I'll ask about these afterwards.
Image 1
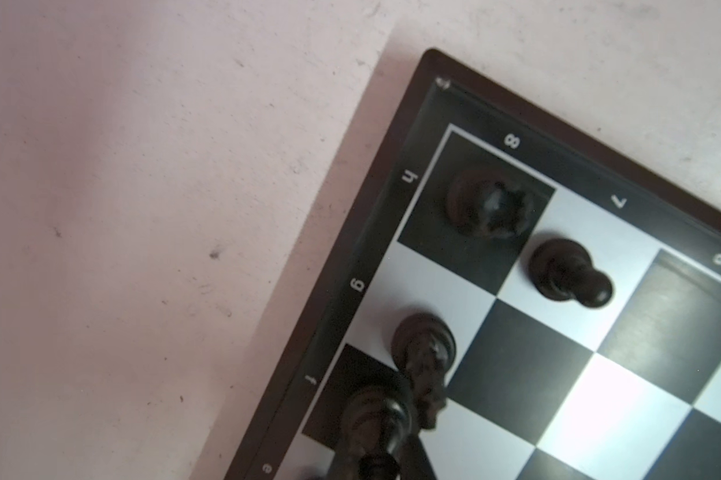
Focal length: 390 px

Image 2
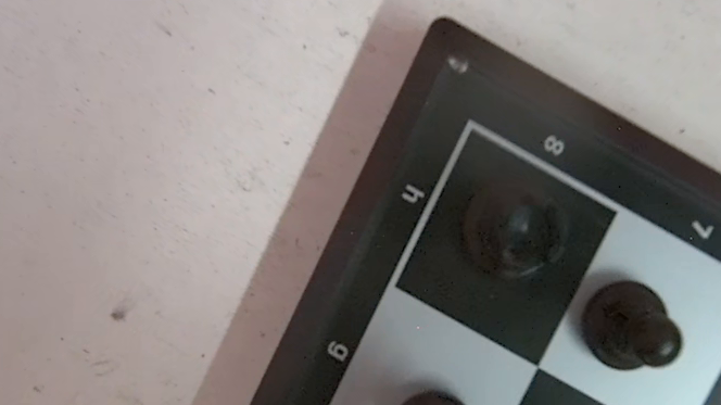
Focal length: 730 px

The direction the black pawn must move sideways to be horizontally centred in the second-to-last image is left.
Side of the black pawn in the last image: right.
